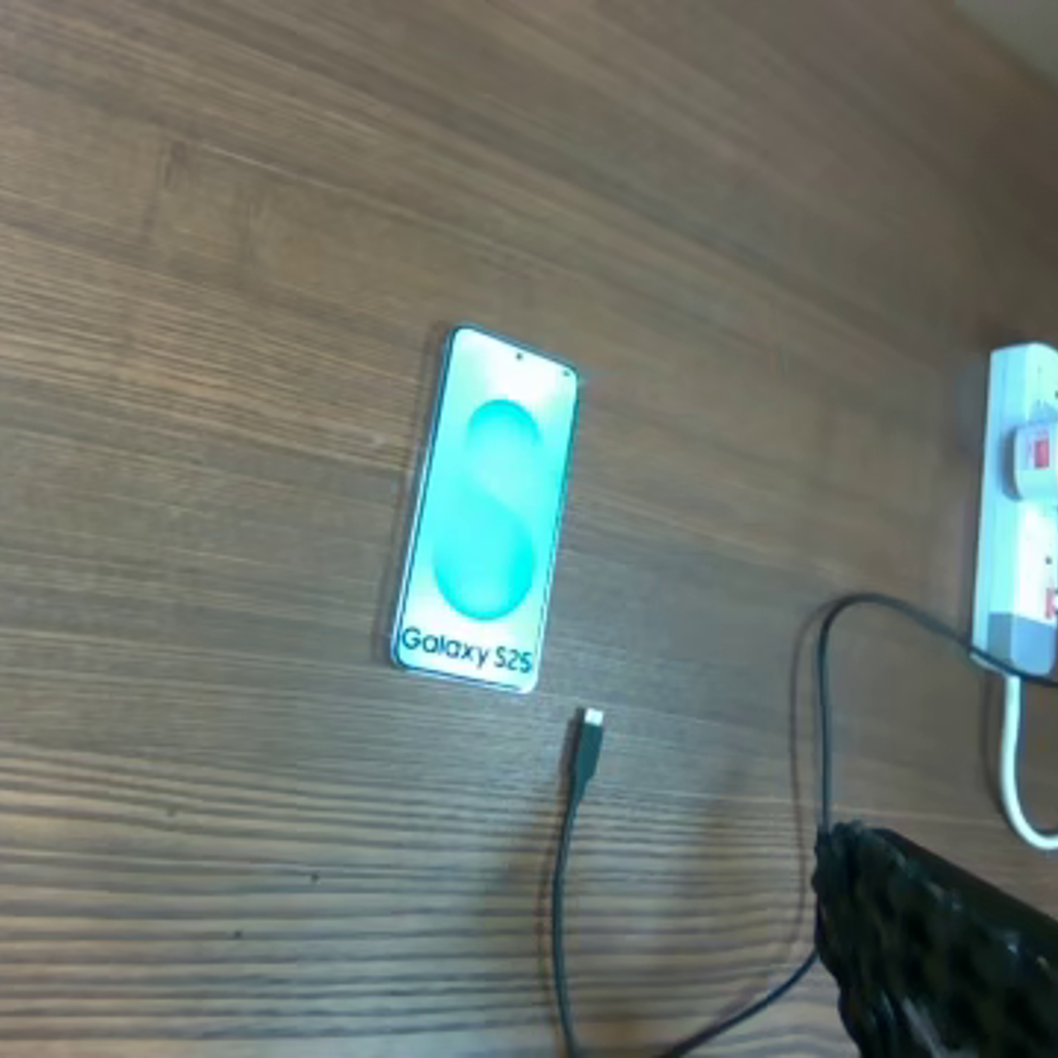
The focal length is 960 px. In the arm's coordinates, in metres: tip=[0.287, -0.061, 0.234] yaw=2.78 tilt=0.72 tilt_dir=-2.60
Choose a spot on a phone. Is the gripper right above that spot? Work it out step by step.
Phone: pixel (492, 486)
Spot straight below the gripper: (28, 688)
Gap right in the picture ≈ 0.181 m
Gap up in the picture ≈ 0.080 m
Picture right, in the arm's axes = (cos(yaw), sin(yaw)) = (cos(2.78), sin(2.78)) = (-0.935, 0.354)
Picture up, in the arm's axes = (-sin(yaw), cos(yaw)) = (-0.354, -0.935)
Move = gap right × picture right + gap up × picture up = 0.181 × (-0.935, 0.354) + 0.080 × (-0.354, -0.935) = (-0.198, -0.011) m
New position = tip + move = (0.287, -0.061) + (-0.198, -0.011) = (0.089, -0.072) m
Distance to move = √((-0.198)² + (-0.011)²) = 0.198 m
Lined up (within 0.02 m)? 0.198 ≥ 0.02, so no
